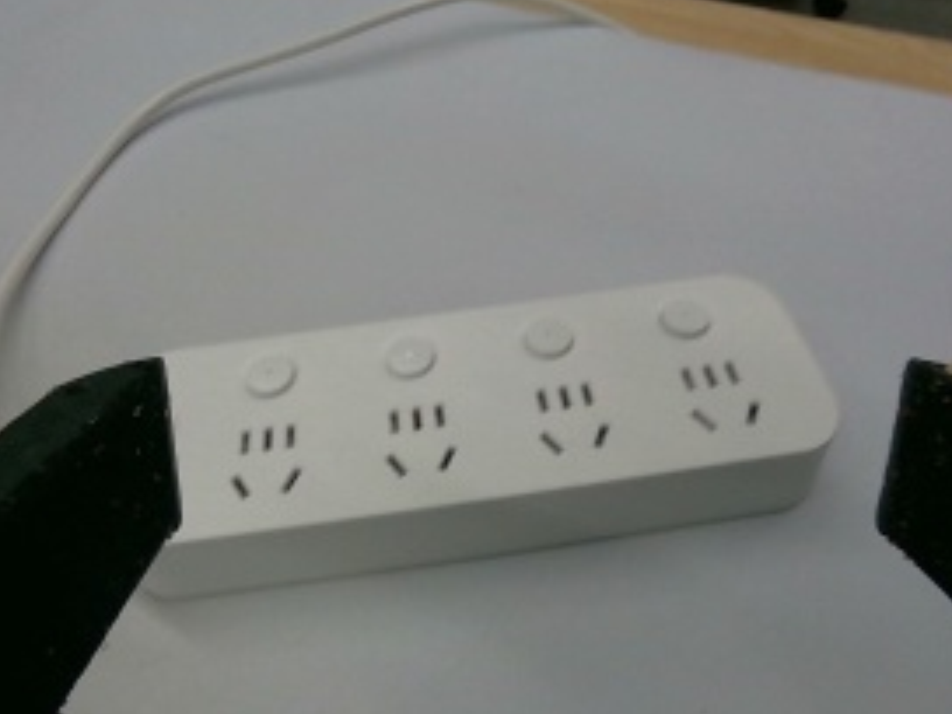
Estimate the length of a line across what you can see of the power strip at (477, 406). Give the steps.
True size ~ 7.0 cm
Opposite edges: (465, 314), (497, 550)
Size in the image = sqrt((497 - 465)**2 + (550 - 314)**2) = 238 px
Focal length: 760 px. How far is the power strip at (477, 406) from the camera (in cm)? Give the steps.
Depth = focal length * true size / size in the image = 760 * 7.0 / 238 = 22.4 cm
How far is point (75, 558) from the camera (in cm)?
7.3
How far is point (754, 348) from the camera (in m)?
0.22
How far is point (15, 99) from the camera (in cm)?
40.4
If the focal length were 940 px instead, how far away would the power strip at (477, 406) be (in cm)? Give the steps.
Depth = focal length * true size / size in the image = 940 * 7.0 / 238 = 27.6 cm
